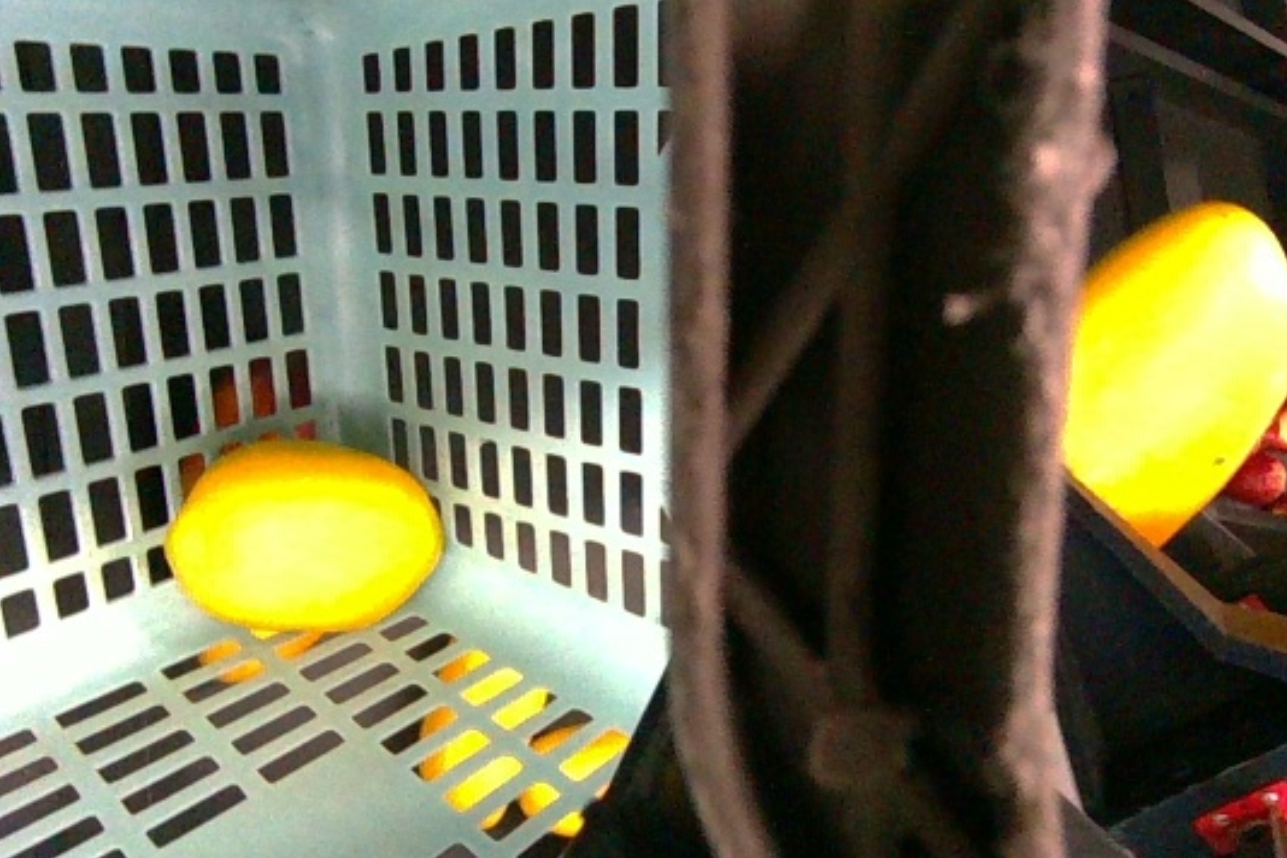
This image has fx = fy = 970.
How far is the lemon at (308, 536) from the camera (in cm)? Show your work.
Physical span: about 8.3 cm
Endpoints: (169, 536), (442, 536)
Span in pixels = 442 - 169 = 273 px
Distance from the camera = focal length * physical span / span in pixels = 970 * 8.3 / 273 = 29.5 cm
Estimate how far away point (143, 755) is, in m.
0.268
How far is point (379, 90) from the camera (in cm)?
30.5
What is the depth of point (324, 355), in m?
0.336
